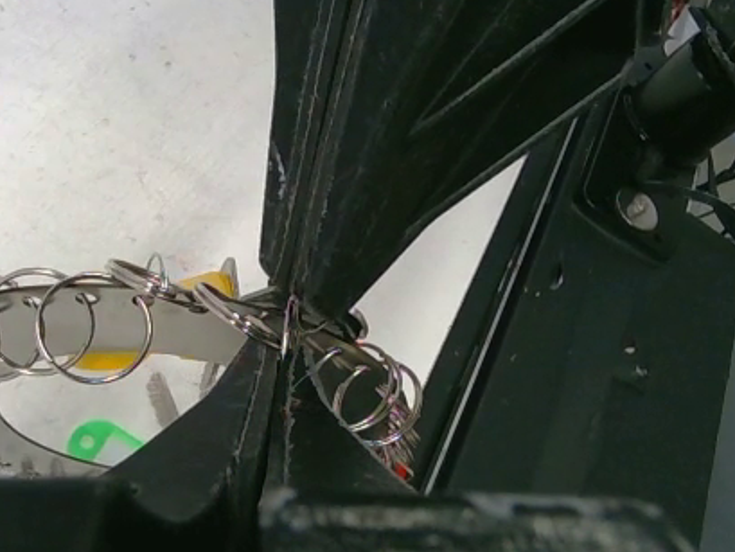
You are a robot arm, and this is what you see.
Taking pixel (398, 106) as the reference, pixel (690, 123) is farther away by 0.330 m.
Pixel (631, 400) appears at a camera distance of 0.386 m.
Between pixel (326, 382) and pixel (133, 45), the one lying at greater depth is pixel (133, 45).
